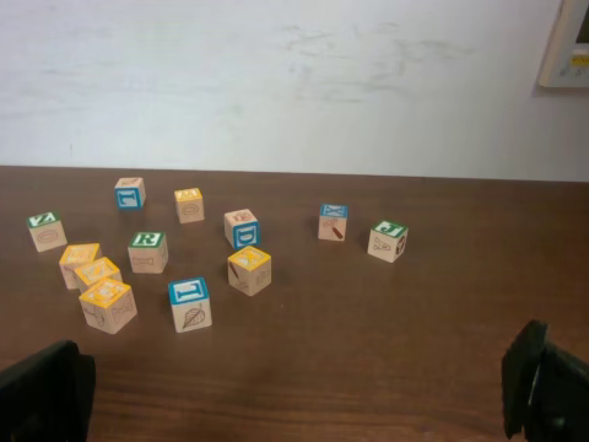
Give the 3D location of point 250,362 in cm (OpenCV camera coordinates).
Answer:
(-3.4, 10.8, 30.4)

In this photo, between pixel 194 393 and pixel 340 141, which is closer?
pixel 194 393

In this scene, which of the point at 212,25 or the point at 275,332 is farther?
the point at 212,25

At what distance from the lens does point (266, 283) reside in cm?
38.2

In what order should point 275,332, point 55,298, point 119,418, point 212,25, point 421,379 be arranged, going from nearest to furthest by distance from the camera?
point 119,418
point 421,379
point 275,332
point 55,298
point 212,25

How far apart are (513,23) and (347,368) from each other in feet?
1.588

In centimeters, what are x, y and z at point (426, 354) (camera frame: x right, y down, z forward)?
(10.4, 10.5, 31.8)

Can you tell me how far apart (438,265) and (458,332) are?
95mm

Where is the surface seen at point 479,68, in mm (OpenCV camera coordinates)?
(248, -206, 544)

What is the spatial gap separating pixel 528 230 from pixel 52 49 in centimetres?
67.0

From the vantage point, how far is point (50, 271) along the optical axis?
39.1cm

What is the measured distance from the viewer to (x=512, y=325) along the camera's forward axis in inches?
13.73

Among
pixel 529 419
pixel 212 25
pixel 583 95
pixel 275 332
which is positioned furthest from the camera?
pixel 583 95

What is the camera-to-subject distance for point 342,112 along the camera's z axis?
1.897 ft

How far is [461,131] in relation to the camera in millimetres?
591

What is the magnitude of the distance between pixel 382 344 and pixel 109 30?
519 millimetres

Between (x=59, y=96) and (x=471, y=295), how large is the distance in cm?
60.2

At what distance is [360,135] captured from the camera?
0.597 meters

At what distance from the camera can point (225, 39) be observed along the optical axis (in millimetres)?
530

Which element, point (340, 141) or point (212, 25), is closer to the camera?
point (212, 25)

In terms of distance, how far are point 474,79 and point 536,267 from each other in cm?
27.2

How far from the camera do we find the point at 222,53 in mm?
538

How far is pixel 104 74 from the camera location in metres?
0.552
